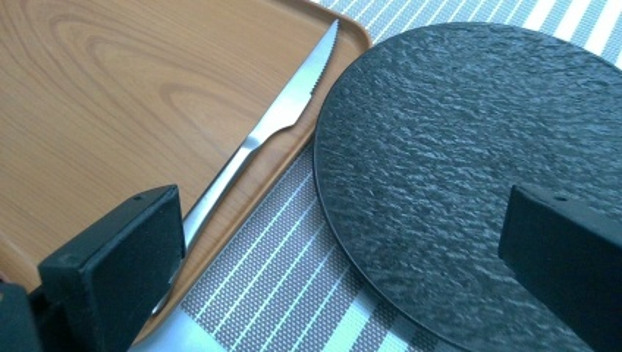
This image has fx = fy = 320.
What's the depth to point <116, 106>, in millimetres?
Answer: About 229 millimetres from the camera.
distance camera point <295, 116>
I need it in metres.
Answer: Estimated at 0.22 metres.
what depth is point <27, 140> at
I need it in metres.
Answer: It's roughly 0.22 metres from the lens.
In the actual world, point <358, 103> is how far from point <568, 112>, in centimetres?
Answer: They're about 13 centimetres apart.
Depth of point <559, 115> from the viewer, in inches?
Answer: Around 8 inches.
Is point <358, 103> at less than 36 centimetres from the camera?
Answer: yes
